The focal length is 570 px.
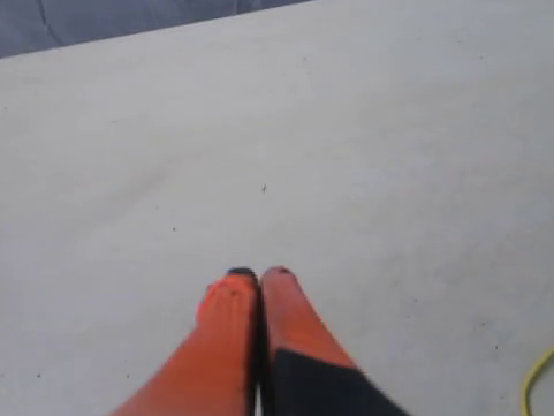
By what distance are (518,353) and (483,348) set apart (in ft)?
0.08

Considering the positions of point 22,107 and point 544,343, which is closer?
point 544,343

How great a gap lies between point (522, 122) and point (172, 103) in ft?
1.07

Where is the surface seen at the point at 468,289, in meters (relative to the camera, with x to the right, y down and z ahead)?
(0.140, 0.059, 0.432)

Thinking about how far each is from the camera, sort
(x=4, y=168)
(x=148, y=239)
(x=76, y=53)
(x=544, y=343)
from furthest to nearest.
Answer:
(x=76, y=53) → (x=4, y=168) → (x=148, y=239) → (x=544, y=343)

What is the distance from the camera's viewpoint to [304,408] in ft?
0.23

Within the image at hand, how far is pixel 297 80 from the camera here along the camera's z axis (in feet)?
1.83

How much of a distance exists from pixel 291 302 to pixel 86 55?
22.05 inches

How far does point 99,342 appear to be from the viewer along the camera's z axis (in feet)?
1.39

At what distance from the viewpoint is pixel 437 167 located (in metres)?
0.49

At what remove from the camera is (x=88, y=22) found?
717 mm

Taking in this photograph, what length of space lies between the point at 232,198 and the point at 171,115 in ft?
0.38

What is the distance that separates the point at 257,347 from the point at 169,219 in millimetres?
390

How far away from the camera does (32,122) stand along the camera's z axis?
54.2cm

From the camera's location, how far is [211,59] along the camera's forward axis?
22.80 inches

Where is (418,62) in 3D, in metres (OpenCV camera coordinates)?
(0.141, -0.145, 0.561)

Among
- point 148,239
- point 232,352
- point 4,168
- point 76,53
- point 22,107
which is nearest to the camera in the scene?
point 232,352

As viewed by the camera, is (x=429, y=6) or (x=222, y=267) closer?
(x=222, y=267)

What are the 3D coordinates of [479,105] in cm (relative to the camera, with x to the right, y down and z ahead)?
(18.7, -9.5, 52.8)

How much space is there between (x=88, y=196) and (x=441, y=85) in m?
0.34

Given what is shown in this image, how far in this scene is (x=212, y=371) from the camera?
7.9 centimetres

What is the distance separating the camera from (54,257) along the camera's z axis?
46.3 cm
